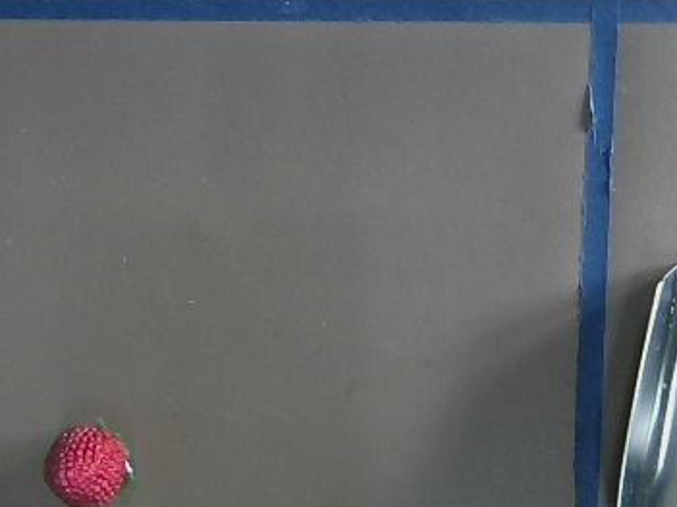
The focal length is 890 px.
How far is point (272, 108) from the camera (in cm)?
35.3
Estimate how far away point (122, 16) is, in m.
0.36
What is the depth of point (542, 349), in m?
0.34
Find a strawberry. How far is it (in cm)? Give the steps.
Location: (87, 461)
Opposite edges: (56, 494), (119, 437)
Size in pixels = sqrt((119 - 56)^2 + (494 - 437)^2) = 85 px
Physical size: about 3.2 cm
Depth = focal length * physical size / size in pixels = 890 * 3.2 / 85 = 33.5 cm
